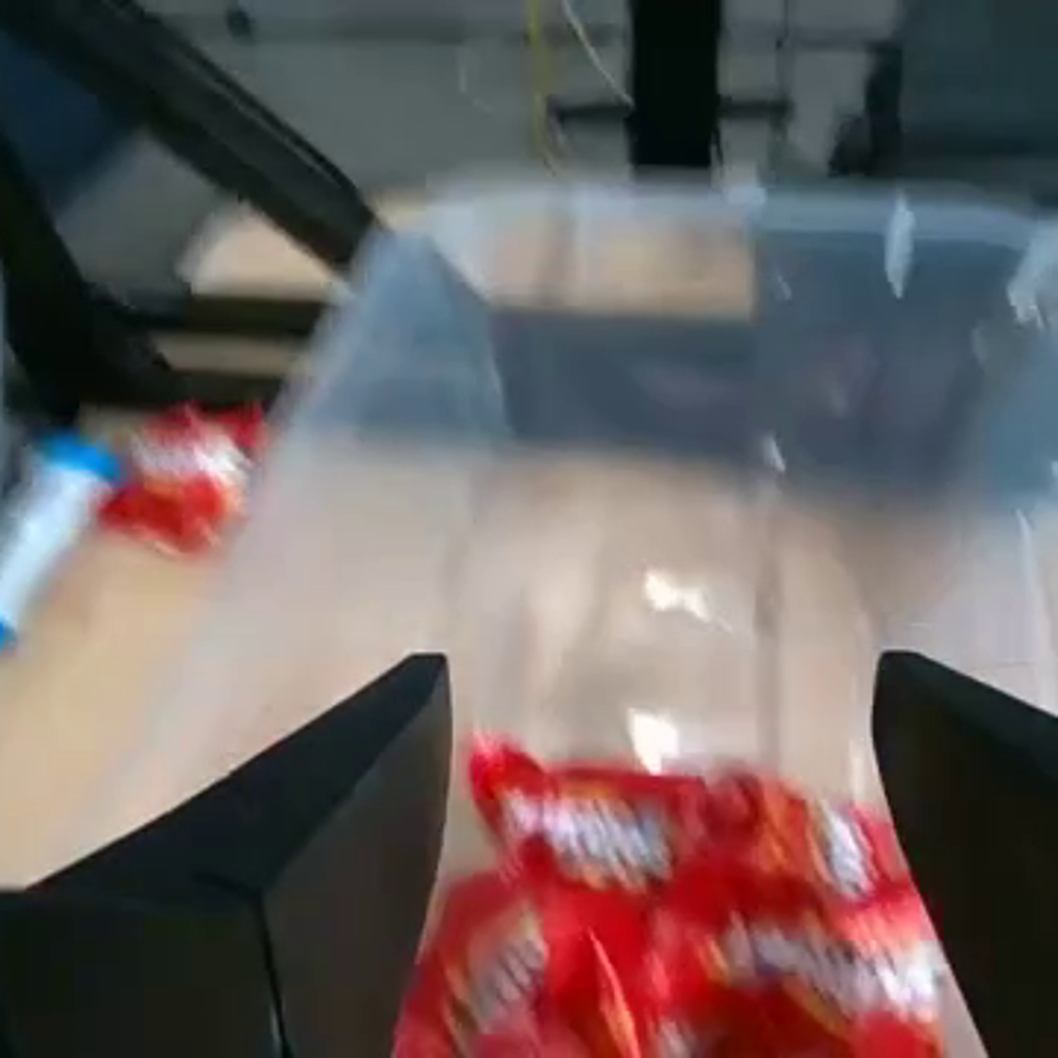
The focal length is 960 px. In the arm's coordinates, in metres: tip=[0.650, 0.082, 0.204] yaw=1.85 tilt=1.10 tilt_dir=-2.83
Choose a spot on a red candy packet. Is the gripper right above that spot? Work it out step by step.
Red candy packet: at (177, 501)
Spot straight below the gripper: below the image
Offset right in the image ≈ -0.190 m
Offset up in the image ≈ 0.215 m
Image right, in the arm's axes = (cos(yaw), sin(yaw)) = (cos(1.85), sin(1.85)) = (-0.276, 0.961)
Image up, in the arm's axes = (-sin(yaw), cos(yaw)) = (-0.961, -0.276)
Move = offset right × image right + offset up × image up = -0.190 × (-0.276, 0.961) + 0.215 × (-0.961, -0.276) = (-0.154, -0.242) m
Target = tip + move = (0.650, 0.082) + (-0.154, -0.242) = (0.496, -0.160) m
Distance to move = √((-0.154)² + (-0.242)²) = 0.287 m
Lined up (within 0.02 m)? 0.287 ≥ 0.02, so no
